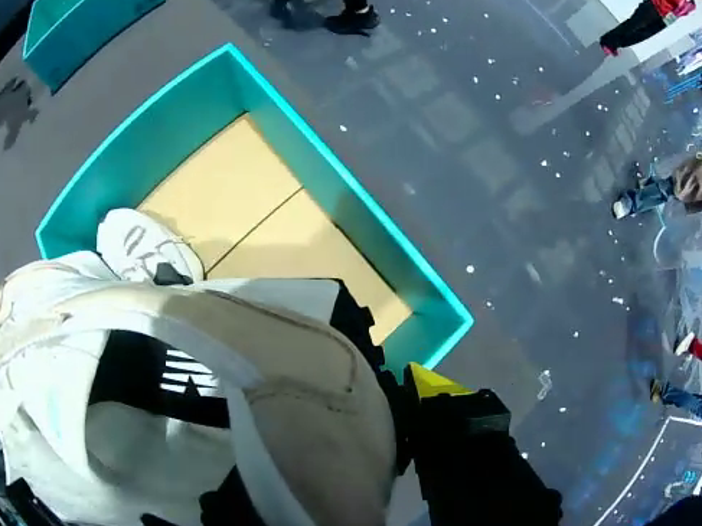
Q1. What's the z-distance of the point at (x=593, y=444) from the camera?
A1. 43.1 cm

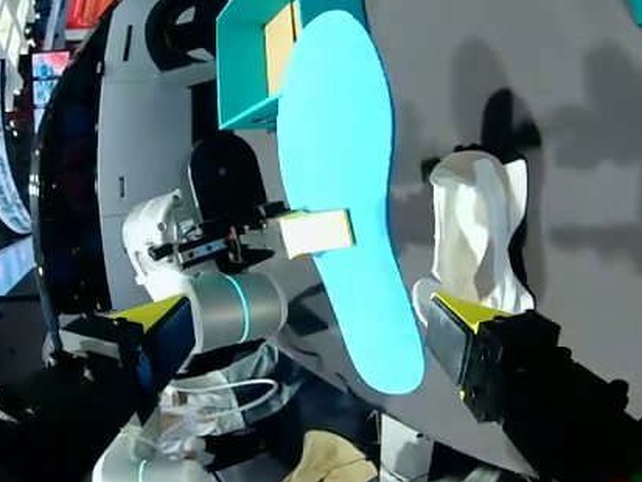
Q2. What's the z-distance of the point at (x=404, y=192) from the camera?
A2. 48.5 cm

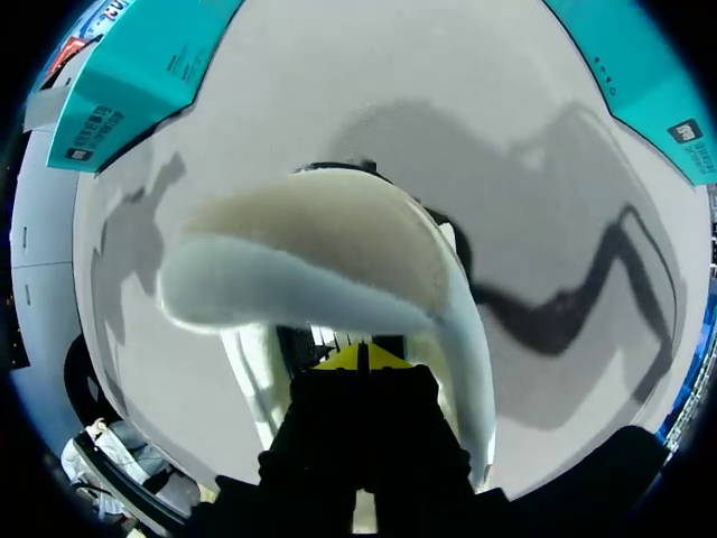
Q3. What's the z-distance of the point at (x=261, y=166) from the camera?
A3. 14.5 cm

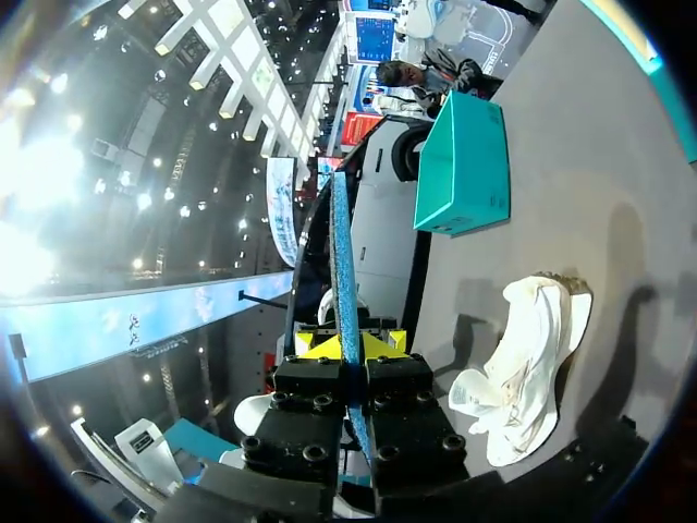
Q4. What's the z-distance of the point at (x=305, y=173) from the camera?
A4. 691.2 cm

